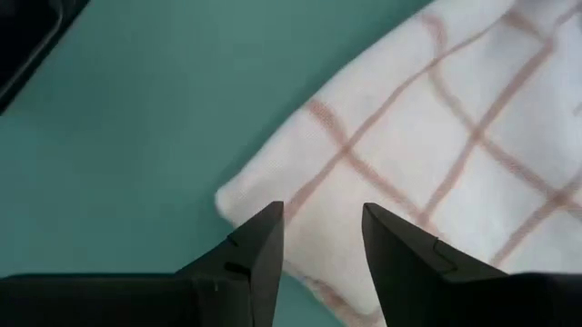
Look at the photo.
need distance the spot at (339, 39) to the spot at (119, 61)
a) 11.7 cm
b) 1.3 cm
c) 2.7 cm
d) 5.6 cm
a) 11.7 cm
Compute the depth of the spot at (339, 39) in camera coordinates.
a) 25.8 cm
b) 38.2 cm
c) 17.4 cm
c) 17.4 cm
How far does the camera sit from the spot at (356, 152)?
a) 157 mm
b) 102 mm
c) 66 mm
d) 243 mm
a) 157 mm
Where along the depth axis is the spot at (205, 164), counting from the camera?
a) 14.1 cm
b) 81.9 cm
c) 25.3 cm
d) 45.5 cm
a) 14.1 cm
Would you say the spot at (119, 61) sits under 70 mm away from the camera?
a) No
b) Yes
a) No
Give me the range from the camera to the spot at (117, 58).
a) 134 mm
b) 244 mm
a) 134 mm
